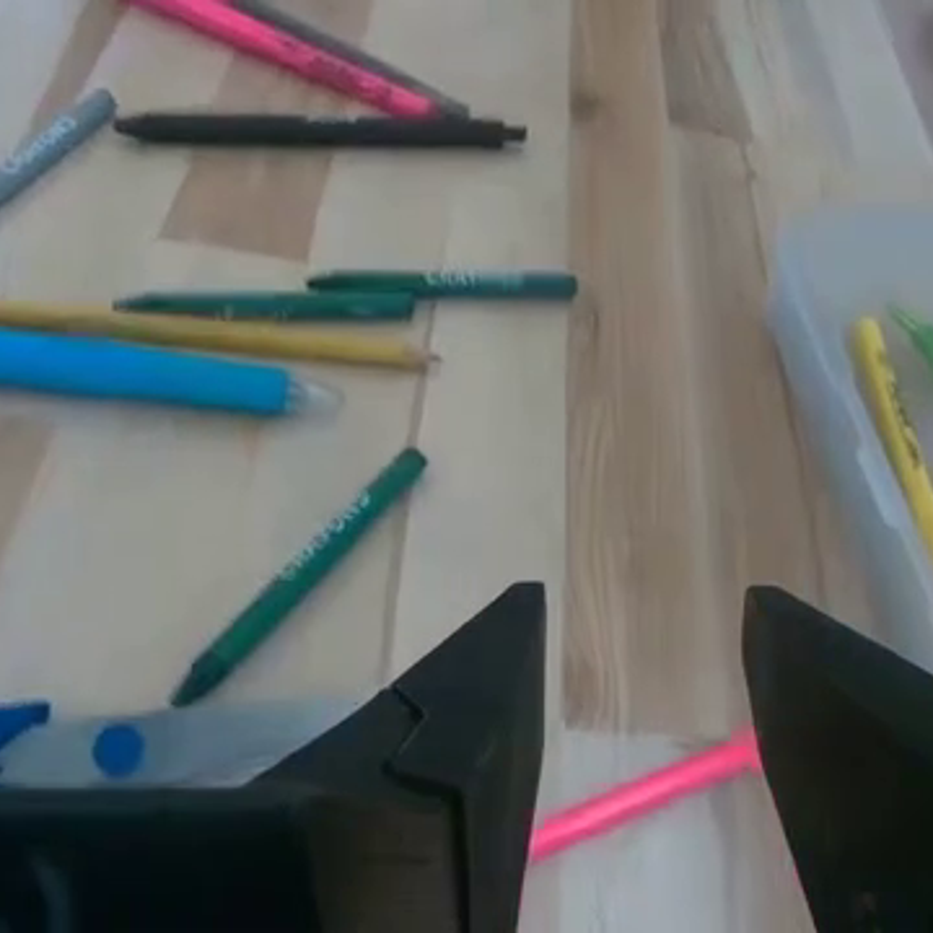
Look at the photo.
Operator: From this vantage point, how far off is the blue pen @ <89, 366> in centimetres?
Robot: 22.5
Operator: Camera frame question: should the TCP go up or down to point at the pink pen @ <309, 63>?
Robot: up
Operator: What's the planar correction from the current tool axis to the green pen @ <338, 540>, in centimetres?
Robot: left: 7.0 and down: 3.7
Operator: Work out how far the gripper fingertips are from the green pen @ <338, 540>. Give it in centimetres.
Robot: 12.9
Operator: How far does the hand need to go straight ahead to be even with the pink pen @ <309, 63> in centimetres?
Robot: 26.5
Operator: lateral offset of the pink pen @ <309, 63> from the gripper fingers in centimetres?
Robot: left: 11.1
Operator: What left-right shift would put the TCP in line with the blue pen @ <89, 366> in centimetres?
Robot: left: 13.9
